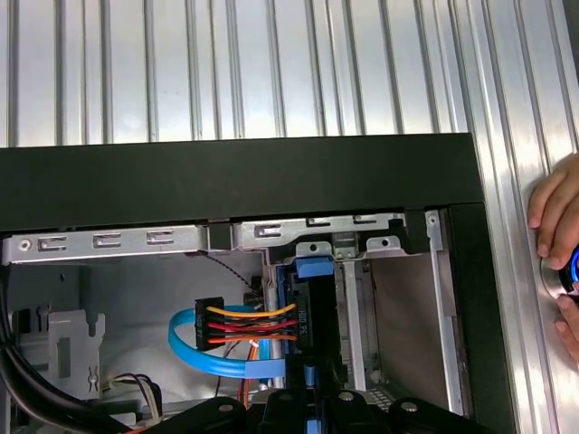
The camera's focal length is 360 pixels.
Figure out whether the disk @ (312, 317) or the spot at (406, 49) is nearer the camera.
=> The disk @ (312, 317).
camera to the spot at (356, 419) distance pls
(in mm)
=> 94 mm.
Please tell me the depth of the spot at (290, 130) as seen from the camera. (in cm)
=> 35 cm.
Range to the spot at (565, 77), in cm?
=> 39 cm.
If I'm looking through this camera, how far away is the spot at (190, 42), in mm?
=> 347 mm.
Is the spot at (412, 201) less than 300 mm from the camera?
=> Yes.
